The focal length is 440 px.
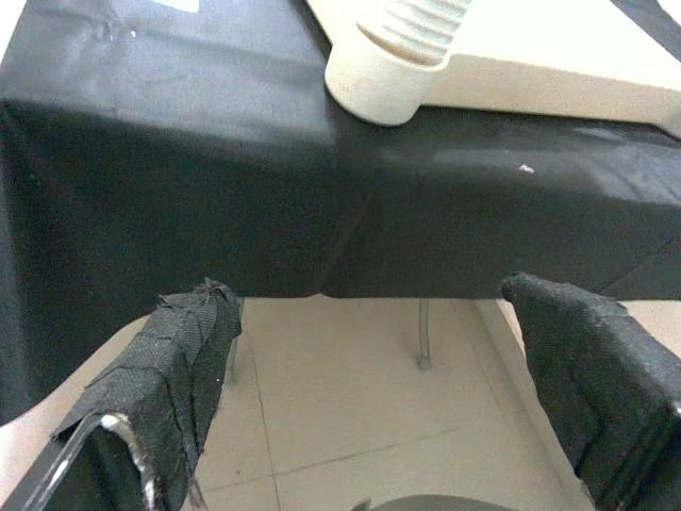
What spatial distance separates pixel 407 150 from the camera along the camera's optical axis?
0.721 ft

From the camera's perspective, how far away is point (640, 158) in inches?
12.08

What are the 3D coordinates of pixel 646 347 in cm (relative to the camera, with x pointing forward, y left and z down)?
(6.7, -4.9, 1.5)

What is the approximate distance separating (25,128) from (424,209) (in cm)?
18.4

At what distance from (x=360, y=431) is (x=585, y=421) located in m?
0.822

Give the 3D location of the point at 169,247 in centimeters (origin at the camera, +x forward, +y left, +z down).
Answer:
(22.5, 9.0, -0.4)

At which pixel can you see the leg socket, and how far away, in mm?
(387, 64), 199 mm

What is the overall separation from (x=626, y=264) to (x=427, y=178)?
0.205 metres

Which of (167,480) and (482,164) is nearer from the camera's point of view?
(167,480)

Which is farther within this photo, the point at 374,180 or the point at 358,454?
the point at 358,454

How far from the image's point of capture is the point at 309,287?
0.874 ft

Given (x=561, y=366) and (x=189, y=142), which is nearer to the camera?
(x=561, y=366)

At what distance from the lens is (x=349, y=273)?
26.3 cm

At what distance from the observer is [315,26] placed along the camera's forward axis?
26.5cm

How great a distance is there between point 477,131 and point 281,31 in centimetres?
13.0

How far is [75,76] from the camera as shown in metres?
0.182

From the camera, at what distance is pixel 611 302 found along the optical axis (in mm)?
79

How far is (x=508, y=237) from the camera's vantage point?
26.5 centimetres
